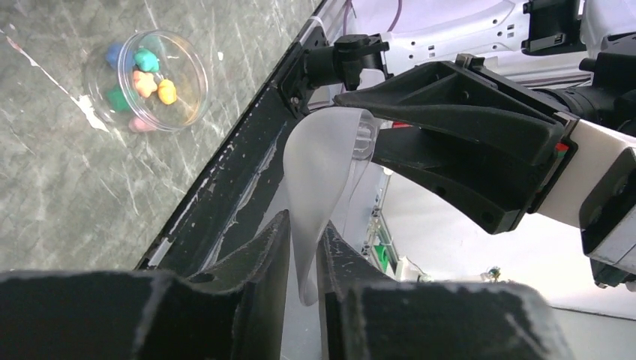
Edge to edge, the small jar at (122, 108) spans 8.4 cm.
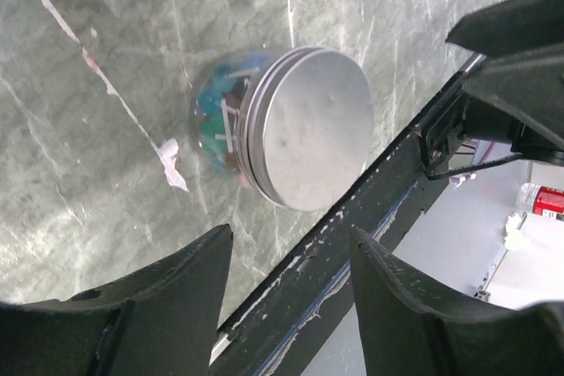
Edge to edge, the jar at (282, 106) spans 7.1 cm.
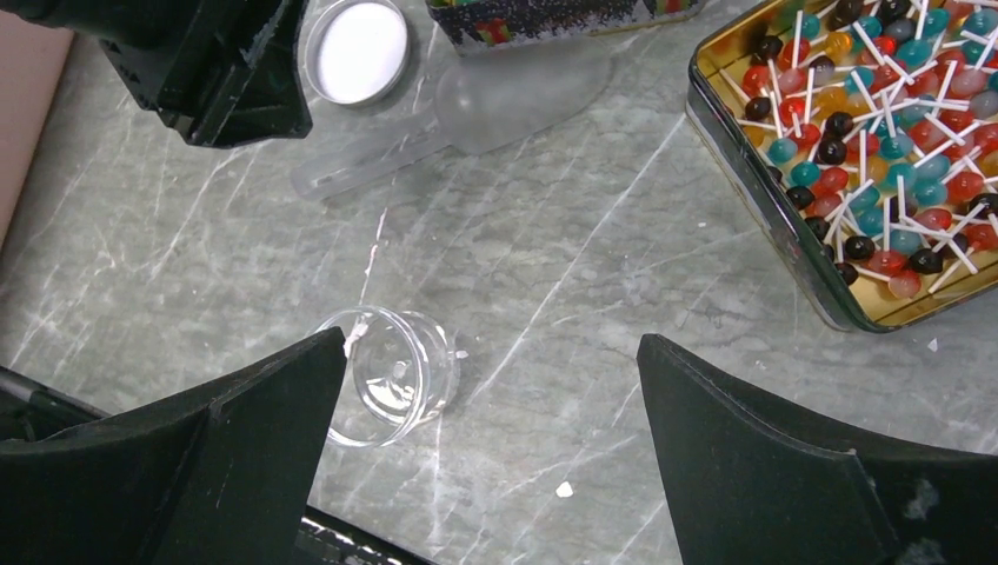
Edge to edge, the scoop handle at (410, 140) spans 3.1 cm.
